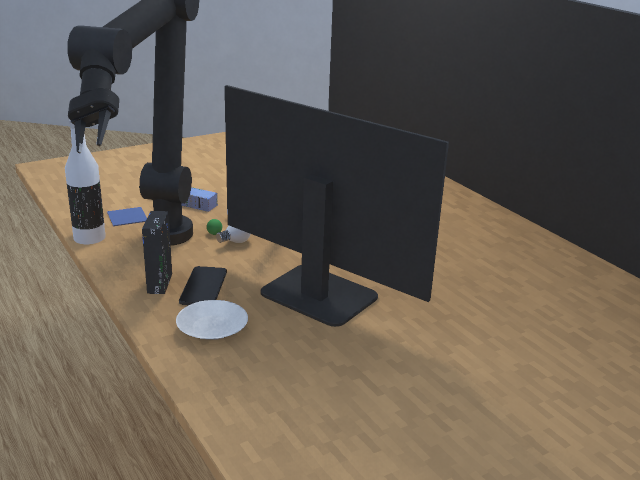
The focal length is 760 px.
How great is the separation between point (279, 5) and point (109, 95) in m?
3.126

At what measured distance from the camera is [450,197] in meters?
2.172

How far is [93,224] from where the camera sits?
71.81 inches

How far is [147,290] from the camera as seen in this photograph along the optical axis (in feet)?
5.386

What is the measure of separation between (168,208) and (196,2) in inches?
19.06

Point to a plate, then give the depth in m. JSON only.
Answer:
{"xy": [211, 319], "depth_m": 1.557}

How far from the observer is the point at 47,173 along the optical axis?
2.228m

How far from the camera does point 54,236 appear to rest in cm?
357.0

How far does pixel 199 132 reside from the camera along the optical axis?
482.8 centimetres

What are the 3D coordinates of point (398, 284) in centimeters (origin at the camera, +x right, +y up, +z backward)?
(15.6, -8.9, -151.2)

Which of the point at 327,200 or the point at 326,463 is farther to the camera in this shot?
the point at 327,200

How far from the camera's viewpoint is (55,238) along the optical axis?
3.552m

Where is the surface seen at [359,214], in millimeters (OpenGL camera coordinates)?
(79, 51, -1510)

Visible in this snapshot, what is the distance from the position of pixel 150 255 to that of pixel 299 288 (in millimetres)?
328

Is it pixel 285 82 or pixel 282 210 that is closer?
pixel 282 210

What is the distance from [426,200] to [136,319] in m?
0.638

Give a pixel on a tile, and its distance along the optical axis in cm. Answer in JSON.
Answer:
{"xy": [127, 216], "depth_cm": 198.0}

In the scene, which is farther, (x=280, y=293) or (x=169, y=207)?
(x=169, y=207)

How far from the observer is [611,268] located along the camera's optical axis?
5.979 ft
